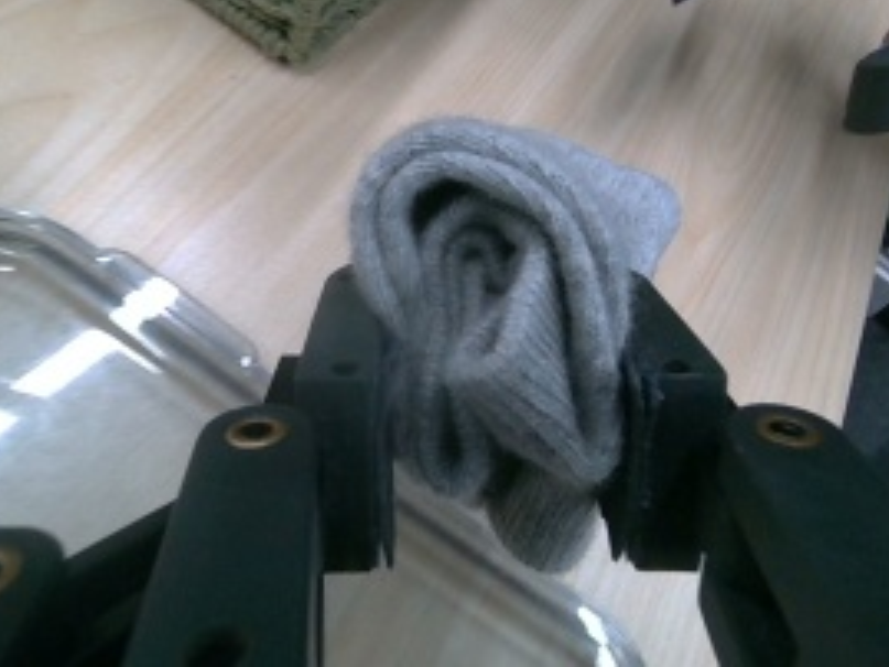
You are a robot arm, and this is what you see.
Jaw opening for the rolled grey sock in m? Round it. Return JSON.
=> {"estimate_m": 0.03}
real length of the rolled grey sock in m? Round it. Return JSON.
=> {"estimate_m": 0.05}
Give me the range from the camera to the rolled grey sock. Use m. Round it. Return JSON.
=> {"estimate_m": 0.08}
